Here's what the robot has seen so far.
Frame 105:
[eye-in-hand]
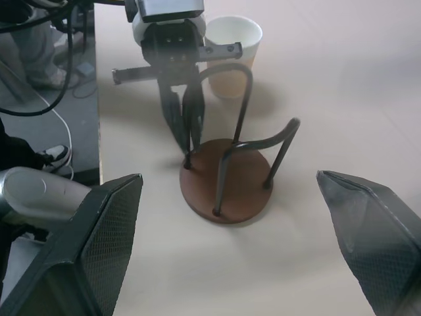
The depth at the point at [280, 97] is 14.2 inches.
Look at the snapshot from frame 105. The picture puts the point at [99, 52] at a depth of 16.2 inches.
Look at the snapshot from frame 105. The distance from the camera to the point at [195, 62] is 8.4 inches.
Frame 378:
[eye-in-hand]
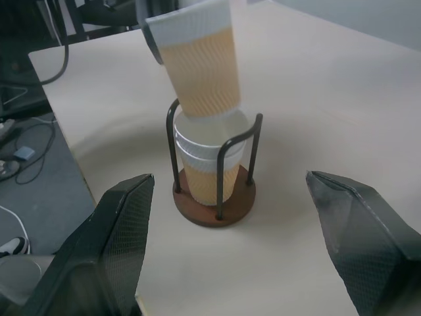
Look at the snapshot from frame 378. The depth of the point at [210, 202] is 11.8 inches.
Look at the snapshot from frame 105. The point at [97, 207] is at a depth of 2.7 inches.
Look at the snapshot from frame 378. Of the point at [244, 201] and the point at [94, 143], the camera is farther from the point at [94, 143].
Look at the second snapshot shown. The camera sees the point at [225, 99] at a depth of 8.6 inches.
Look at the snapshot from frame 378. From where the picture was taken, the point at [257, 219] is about 12.1 inches away.
